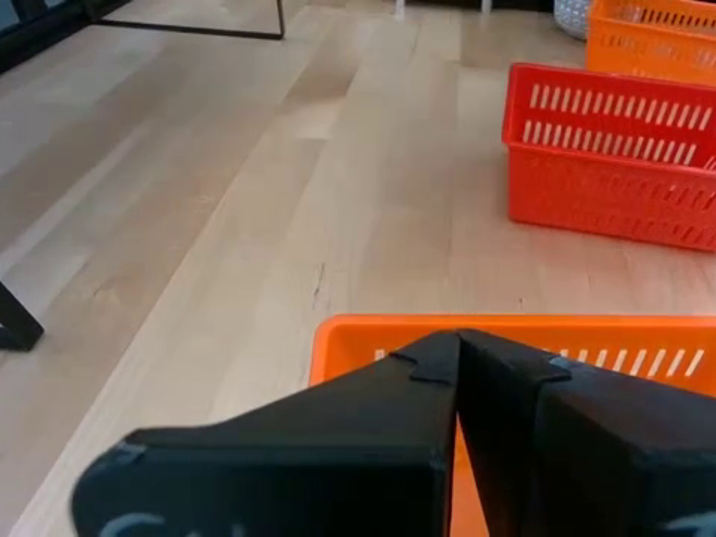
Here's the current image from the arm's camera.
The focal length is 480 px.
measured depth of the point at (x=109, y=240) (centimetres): 26.9
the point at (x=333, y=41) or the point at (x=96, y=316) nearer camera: point at (x=96, y=316)
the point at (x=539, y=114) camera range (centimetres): 31.7
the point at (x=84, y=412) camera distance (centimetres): 19.6
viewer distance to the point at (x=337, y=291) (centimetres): 24.1
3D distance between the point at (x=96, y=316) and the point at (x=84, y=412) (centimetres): 5.0
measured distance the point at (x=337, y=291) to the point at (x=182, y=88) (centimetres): 25.9
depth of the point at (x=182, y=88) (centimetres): 40.3
